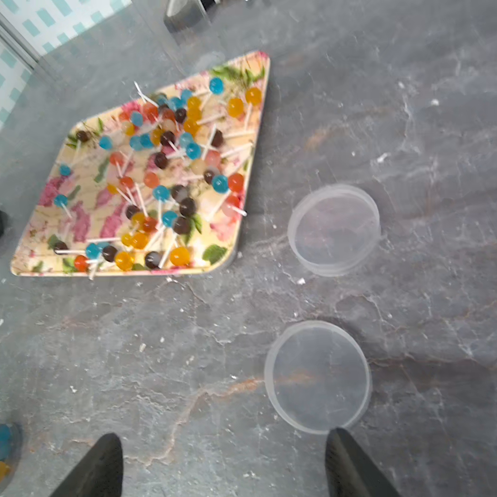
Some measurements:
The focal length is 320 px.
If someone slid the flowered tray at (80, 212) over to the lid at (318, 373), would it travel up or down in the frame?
Down.
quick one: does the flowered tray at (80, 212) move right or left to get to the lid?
Right.
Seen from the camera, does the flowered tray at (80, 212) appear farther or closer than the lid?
Farther.
